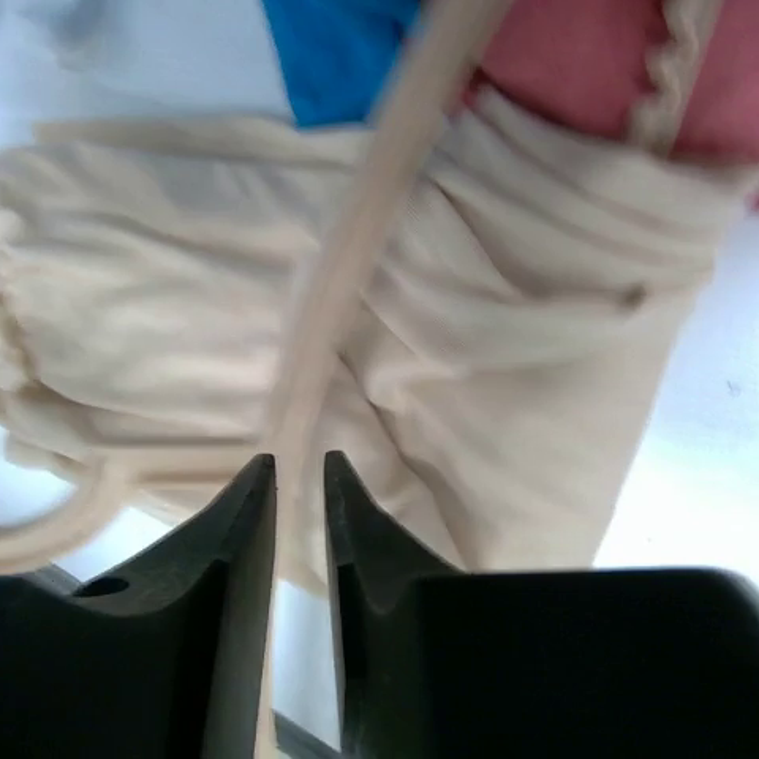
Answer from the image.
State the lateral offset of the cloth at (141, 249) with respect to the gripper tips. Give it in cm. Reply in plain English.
To be in line with the cloth at (141, 249), the fingertips should slide 8 cm to the left.
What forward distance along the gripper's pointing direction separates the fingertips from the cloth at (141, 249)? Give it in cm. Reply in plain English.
The axial distance from the jaws to the cloth at (141, 249) is 16 cm.
